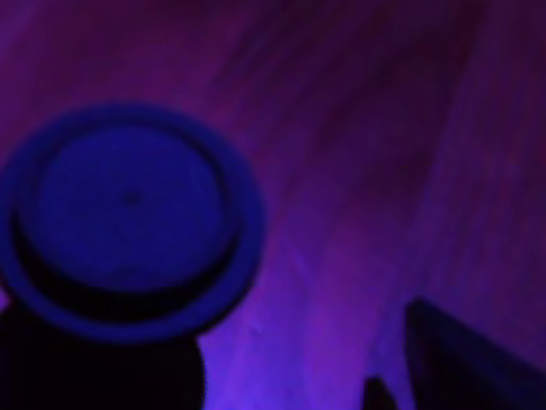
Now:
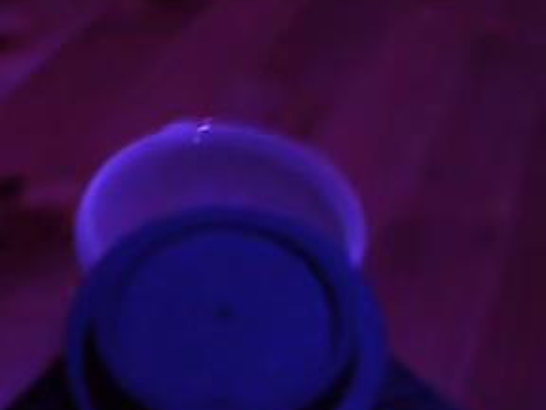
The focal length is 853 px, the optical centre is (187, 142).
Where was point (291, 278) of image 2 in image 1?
on the gripper
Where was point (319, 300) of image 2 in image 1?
on the gripper
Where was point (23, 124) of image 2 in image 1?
out of view
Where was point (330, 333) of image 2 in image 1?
on the gripper
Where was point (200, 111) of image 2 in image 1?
out of view
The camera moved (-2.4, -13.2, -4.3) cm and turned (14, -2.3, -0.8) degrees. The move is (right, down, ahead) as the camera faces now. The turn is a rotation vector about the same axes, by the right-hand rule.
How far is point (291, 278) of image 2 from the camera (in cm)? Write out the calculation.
In image 1: it moves with the camera, so can't triangulate
Estimated depth: about 9.6 cm
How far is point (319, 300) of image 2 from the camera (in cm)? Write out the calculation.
In image 1: it moves with the camera, so can't triangulate
Estimated depth: about 9.4 cm
